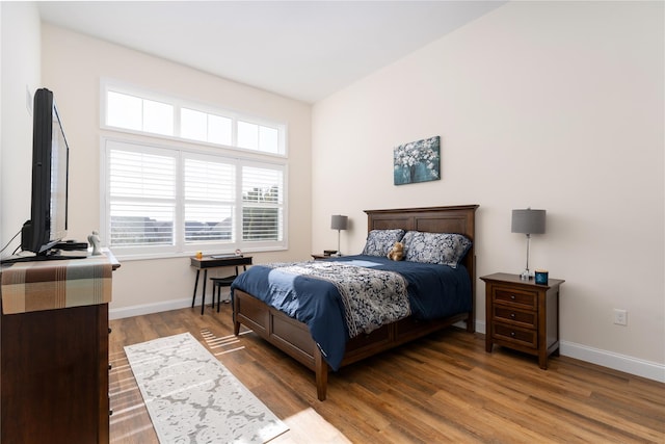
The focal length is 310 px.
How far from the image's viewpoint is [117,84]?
3838 mm

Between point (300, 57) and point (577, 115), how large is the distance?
3.18 metres

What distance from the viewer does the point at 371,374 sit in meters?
2.42

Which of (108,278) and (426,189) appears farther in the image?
(426,189)

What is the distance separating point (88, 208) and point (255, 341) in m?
2.51

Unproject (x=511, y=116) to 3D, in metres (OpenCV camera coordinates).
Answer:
(1.80, -1.05, 3.15)

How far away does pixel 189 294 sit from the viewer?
435 cm

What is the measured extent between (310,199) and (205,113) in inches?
86.5

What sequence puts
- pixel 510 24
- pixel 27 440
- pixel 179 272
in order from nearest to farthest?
pixel 27 440 < pixel 510 24 < pixel 179 272

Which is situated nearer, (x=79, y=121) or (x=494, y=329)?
(x=494, y=329)

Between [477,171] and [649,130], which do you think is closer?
[649,130]

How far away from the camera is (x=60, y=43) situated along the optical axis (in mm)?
3480

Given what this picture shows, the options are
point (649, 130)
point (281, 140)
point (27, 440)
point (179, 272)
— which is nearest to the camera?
point (27, 440)

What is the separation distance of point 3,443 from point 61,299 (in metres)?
0.52

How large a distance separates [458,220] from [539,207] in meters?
0.80

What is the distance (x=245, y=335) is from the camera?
325cm

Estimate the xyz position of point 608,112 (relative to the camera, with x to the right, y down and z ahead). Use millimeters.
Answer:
(2263, -895, 2574)

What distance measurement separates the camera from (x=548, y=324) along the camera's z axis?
258cm

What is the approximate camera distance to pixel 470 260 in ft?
11.2

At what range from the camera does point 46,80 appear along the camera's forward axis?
3387 mm

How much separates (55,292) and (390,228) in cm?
362

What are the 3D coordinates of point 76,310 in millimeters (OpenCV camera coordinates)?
(-958, 330, 1174)

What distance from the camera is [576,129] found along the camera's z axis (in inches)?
108
